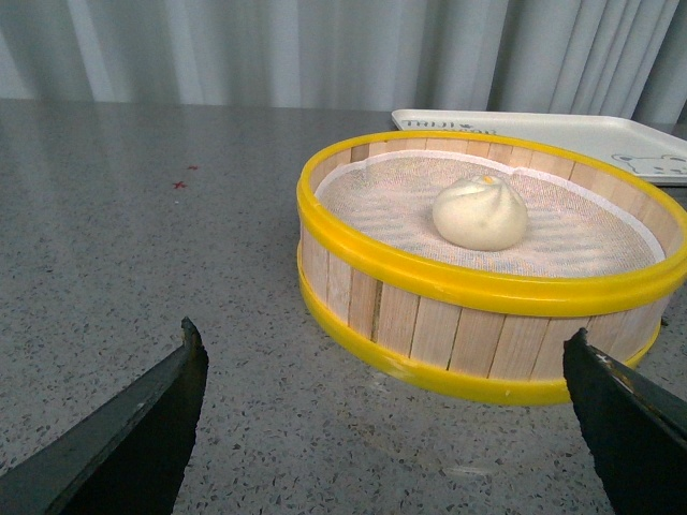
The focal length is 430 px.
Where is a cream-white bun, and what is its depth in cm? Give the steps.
Position in the image: (480, 214)
Opposite edges: (432, 213), (527, 213)
Size in pixels = 527 − 432 = 95 px
Real size ≈ 5.7 cm
Distance from the camera = focal length × real size / size in pixels = 430 × 5.7 / 95 = 25.8 cm
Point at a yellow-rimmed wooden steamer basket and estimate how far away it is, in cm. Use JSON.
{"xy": [472, 327], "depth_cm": 17.8}
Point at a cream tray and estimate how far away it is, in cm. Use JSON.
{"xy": [601, 134], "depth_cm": 63.1}
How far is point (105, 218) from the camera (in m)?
0.339
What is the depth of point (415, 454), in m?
0.173
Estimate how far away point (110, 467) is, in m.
0.065
